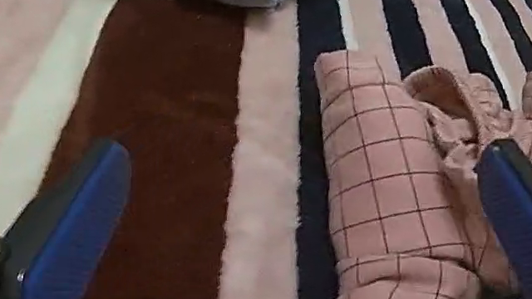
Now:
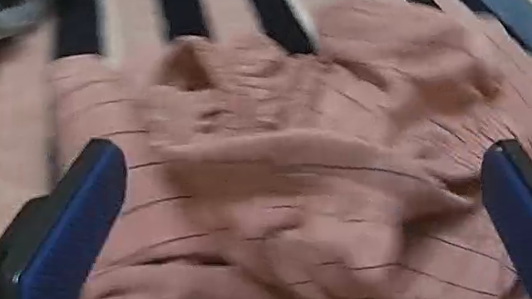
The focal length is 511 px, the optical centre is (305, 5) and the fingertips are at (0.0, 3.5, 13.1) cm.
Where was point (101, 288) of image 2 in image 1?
[384, 272]
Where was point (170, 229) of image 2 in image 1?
[446, 233]
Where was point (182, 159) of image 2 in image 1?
[459, 175]
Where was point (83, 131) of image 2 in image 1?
[377, 127]
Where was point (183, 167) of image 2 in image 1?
[458, 182]
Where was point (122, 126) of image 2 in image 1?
[415, 132]
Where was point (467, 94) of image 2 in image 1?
out of view
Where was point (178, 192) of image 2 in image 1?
[450, 202]
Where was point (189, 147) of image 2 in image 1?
[463, 166]
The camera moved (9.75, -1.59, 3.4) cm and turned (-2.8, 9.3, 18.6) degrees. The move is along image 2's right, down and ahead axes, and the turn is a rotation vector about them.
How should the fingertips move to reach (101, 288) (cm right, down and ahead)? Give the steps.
Same point in image 1: (384, 272)
Lens distortion: too large to triangulate
Depth ≈ 14.0 cm
Right of the camera ≈ -6.7 cm
Down from the camera ≈ 9.4 cm
From the fingertips = (right, down, depth) - fingertips = (-6.7, 9.4, 14.0) - (0.0, 3.5, 13.1) = (-6.7, 5.9, 0.9) cm
Between the fingers? no
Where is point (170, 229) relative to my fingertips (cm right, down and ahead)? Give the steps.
Same point in image 1: (446, 233)
Lens distortion: too large to triangulate
Depth ≈ 15.6 cm
Right of the camera ≈ -4.5 cm
Down from the camera ≈ 7.6 cm
From the fingertips = (right, down, depth) - fingertips = (-4.5, 7.6, 15.6) - (0.0, 3.5, 13.1) = (-4.5, 4.1, 2.5) cm
Between the fingers? no
